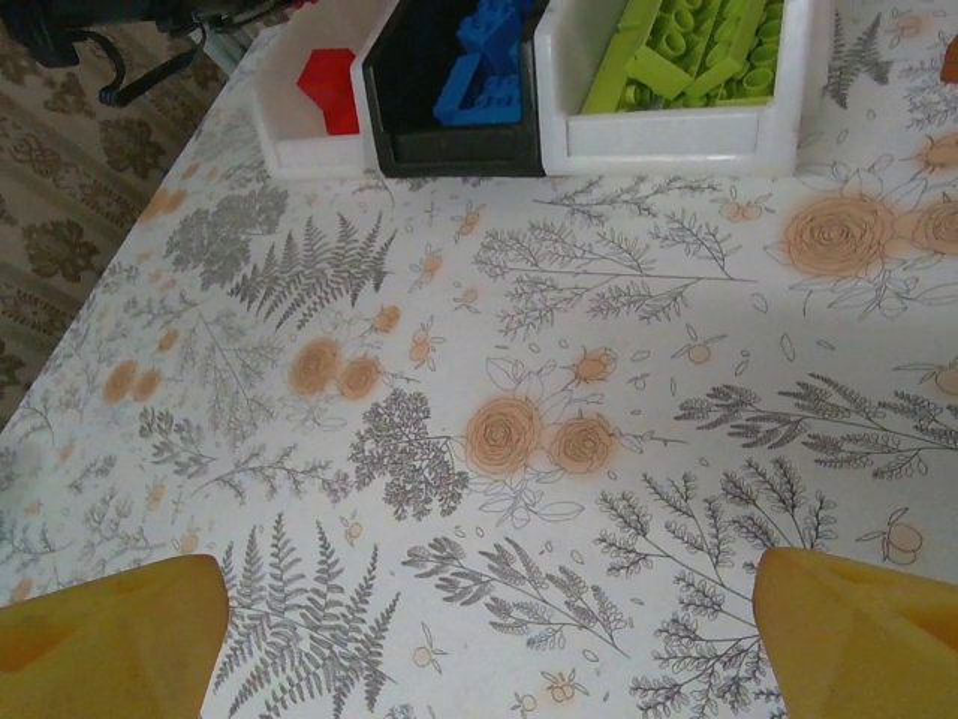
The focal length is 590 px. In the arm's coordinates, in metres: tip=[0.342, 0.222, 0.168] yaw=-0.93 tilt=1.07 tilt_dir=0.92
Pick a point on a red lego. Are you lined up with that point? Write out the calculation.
Red lego: at (324, 81)
Where the gripper would land, going straight down: (683, 659)
Offset right in the image: about -0.165 m
Offset up in the image: about 0.376 m
Image right, in the arm's axes = (cos(yaw), sin(yaw)) = (cos(-0.93), sin(-0.93)) = (0.598, -0.802)
Image up, in the arm's axes = (-sin(yaw), cos(yaw)) = (0.802, 0.598)
Move = offset right * image right + offset up * image up = -0.165 * (0.598, -0.802) + 0.376 * (0.802, 0.598) = (0.203, 0.357) m
Target = tip + move = (0.342, 0.222) + (0.203, 0.357) = (0.545, 0.579) m
Length of the move = sqrt(0.203^2 + 0.357^2) = 0.411 m
Lined up (within 0.02 m)? 0.411 >= 0.02, so no
